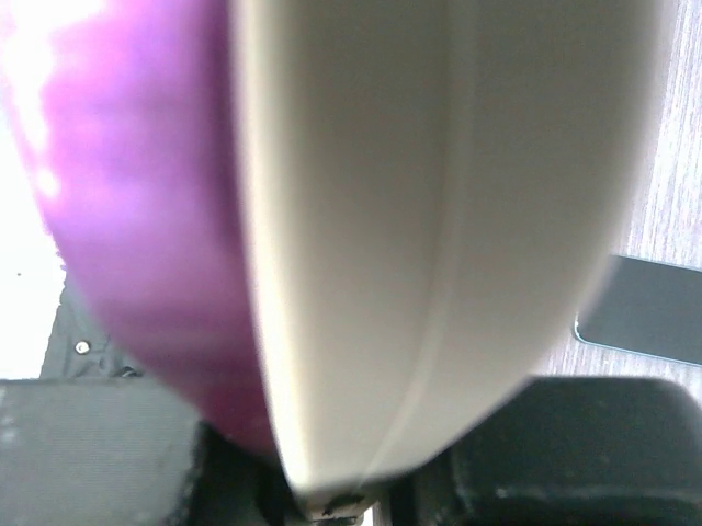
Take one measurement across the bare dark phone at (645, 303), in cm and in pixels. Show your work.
Physical span ≈ 7.0 cm
Opposite edges: (636, 352), (653, 262)
Apparent span = √((653 - 636)² + (352 - 262)²) = 92 px
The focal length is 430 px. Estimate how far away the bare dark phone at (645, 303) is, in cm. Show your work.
Distance = focal length · physical span / apparent span = 430 · 7.0 / 92 = 32.7 cm
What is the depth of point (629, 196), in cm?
33.3
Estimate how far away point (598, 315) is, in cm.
32.2
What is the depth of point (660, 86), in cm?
34.0
